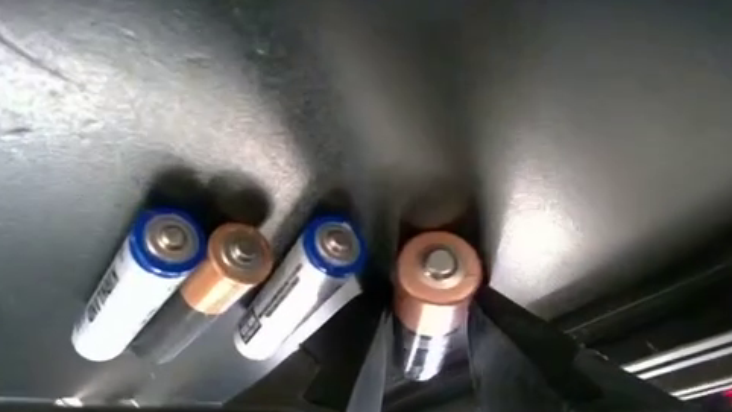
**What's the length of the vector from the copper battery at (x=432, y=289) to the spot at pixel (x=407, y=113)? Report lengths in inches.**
around 1.3 inches

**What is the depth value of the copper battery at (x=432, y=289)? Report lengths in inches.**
around 3.4 inches

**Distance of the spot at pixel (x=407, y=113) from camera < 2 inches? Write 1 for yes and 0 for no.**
0

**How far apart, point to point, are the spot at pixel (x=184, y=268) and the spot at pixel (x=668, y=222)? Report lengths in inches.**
around 3.7 inches

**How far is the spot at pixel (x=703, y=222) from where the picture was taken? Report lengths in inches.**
around 4.0 inches

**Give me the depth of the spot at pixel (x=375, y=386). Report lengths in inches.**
around 3.5 inches

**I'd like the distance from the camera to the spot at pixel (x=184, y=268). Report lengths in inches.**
around 3.0 inches

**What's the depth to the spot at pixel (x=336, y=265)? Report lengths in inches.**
around 3.3 inches

